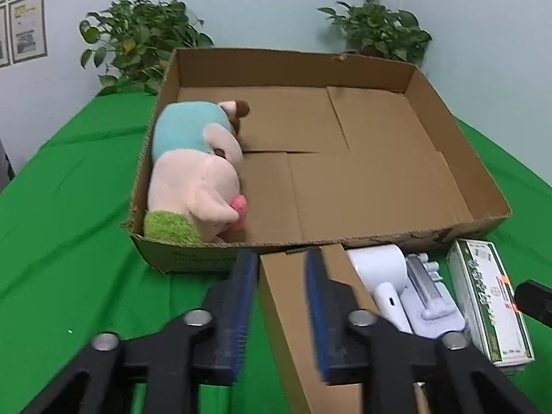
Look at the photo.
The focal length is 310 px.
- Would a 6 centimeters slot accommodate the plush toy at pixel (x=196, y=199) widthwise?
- Nope
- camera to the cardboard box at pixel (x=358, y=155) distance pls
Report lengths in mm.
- ~453 millimeters
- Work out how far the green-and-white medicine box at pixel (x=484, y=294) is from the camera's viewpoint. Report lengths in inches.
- ~10.0 inches
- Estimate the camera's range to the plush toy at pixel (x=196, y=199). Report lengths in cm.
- ~26.6 centimeters
